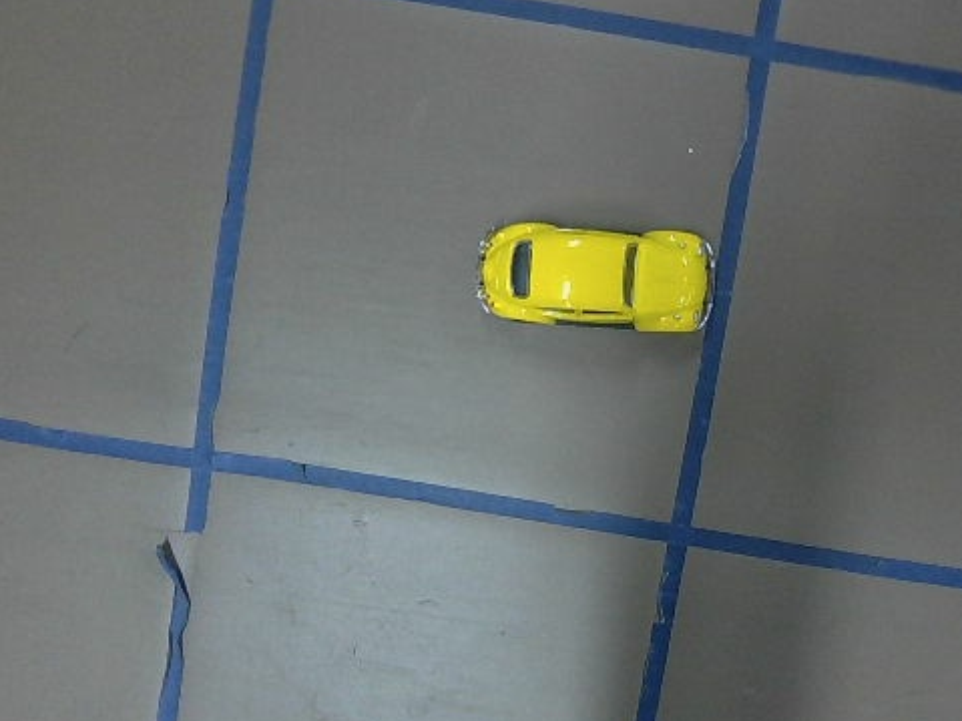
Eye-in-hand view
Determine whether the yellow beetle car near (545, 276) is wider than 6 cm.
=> no
